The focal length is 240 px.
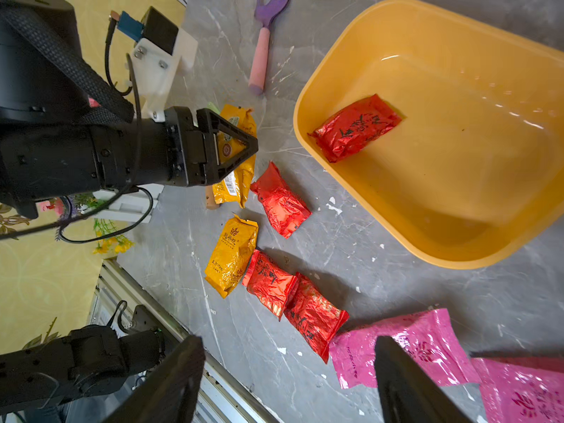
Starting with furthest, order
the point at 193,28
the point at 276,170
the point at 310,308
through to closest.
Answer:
the point at 193,28, the point at 276,170, the point at 310,308

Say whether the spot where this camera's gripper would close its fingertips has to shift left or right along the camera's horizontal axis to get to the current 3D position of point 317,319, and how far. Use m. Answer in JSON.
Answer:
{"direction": "right", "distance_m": 0.038}

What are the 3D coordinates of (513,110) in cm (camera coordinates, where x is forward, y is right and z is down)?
(21.9, 21.5, -8.8)

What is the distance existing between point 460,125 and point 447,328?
186 millimetres

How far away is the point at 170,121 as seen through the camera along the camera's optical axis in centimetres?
21.5

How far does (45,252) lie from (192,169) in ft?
1.89

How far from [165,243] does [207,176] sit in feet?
1.11

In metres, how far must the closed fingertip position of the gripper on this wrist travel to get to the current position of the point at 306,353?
0.24

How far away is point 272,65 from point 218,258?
12.28 inches

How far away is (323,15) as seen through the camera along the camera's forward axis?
0.36 metres

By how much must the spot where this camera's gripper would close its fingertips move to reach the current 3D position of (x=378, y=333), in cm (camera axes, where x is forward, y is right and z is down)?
(13.4, 9.1, 5.9)

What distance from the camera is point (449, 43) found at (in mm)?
225

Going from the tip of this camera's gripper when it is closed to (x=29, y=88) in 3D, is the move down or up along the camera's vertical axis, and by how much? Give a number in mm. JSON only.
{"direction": "up", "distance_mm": 119}

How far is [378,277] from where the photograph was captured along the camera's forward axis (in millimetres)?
270

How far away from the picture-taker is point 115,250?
1.706 ft

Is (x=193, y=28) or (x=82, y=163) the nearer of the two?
(x=82, y=163)

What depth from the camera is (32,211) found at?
0.589 ft

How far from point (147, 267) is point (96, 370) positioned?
0.21 meters

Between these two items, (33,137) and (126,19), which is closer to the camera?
(33,137)

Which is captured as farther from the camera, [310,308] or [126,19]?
[310,308]

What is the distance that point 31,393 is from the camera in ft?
0.98

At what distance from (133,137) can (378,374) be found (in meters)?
0.23

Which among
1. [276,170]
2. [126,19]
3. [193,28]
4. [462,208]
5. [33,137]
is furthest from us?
[193,28]

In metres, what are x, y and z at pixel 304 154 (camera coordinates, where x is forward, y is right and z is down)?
(0.347, 0.033, -0.077)

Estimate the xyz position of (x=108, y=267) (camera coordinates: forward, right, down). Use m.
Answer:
(0.627, -0.456, 0.136)

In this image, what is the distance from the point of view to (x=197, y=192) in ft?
1.53

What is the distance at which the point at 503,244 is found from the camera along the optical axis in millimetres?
174
